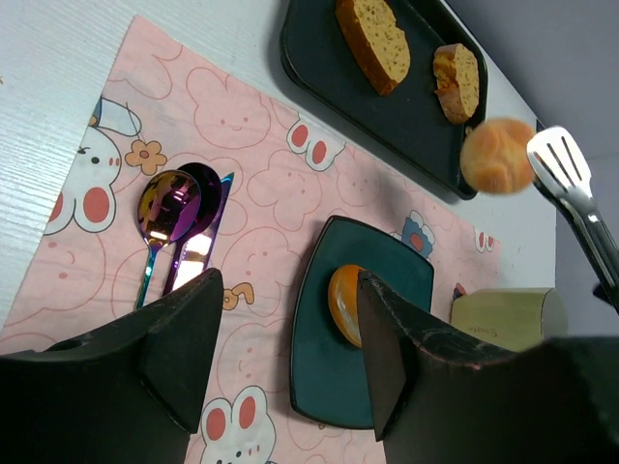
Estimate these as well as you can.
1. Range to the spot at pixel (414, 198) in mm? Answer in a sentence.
The photo places the spot at pixel (414, 198) at a depth of 458 mm.
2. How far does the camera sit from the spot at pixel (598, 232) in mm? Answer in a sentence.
The camera depth at the spot at pixel (598, 232) is 323 mm.
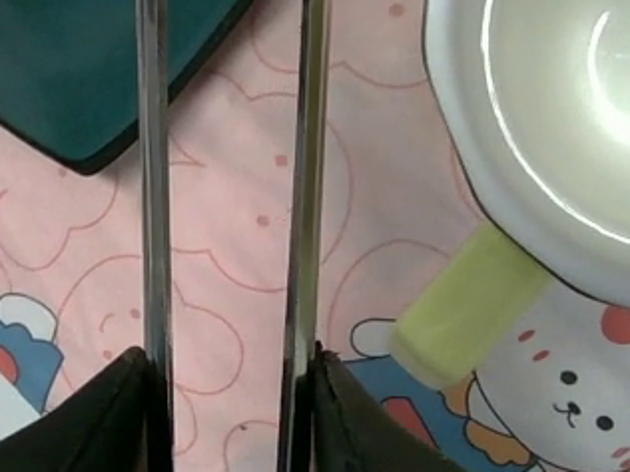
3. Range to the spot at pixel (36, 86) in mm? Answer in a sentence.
The photo places the spot at pixel (36, 86) at a depth of 252 mm.
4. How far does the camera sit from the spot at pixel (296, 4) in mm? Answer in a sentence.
The camera depth at the spot at pixel (296, 4) is 236 mm.
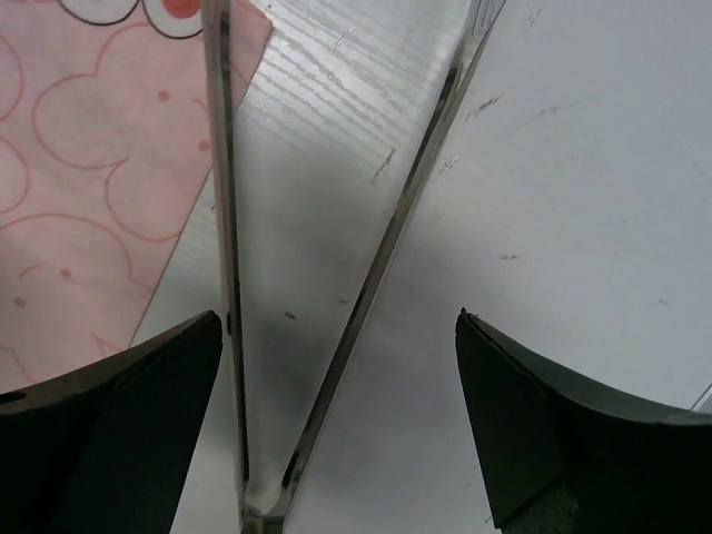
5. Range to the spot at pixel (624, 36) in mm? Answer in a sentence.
The photo places the spot at pixel (624, 36) at a depth of 159 mm.
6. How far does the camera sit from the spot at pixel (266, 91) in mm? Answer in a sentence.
The camera depth at the spot at pixel (266, 91) is 152 mm.
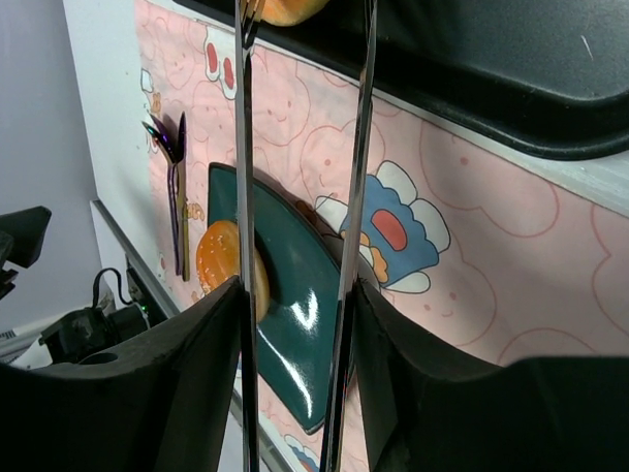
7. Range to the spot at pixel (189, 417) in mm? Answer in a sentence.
The photo places the spot at pixel (189, 417) at a depth of 83 mm.
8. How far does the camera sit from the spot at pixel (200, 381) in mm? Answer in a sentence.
The camera depth at the spot at pixel (200, 381) is 90 mm.
